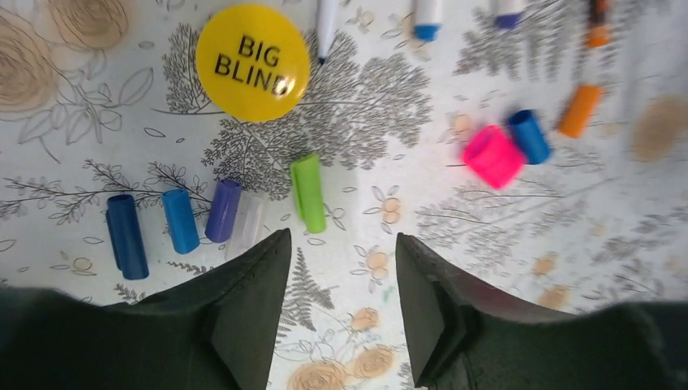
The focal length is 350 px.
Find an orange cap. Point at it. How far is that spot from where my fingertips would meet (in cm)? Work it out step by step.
Where the fingertips would meet: at (340, 242), depth ≈ 14.9 cm
Orange cap: at (588, 93), depth ≈ 20.4 cm
Ahead = object depth - fingertip depth = 20.4 - 14.9 = 5.5 cm
Right of the fingertips ≈ 14.6 cm
Down from the fingertips ≈ -8.1 cm
Distance = √(ahead² + right² + down²) = √(5.5² + 14.6² + (-8.1)²) = 17.6 cm
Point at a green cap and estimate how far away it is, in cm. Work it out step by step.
Location: (304, 168)
Edges: (303, 158), (312, 233)
Apparent size = √((312 - 303)² + (233 - 158)²) = 76 px
Actual size ≈ 4.1 cm
Distance = focal length × actual size / apparent size = 350 × 4.1 / 76 = 18.9 cm
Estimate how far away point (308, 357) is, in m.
0.228
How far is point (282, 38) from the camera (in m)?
0.155
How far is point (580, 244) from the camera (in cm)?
25.7
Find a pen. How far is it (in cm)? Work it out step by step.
Location: (426, 16)
Edges: (414, 20), (440, 20)
Apparent size = 440 - 414 = 26 px
Actual size ≈ 1.2 cm
Distance = focal length × actual size / apparent size = 350 × 1.2 / 26 = 16.2 cm
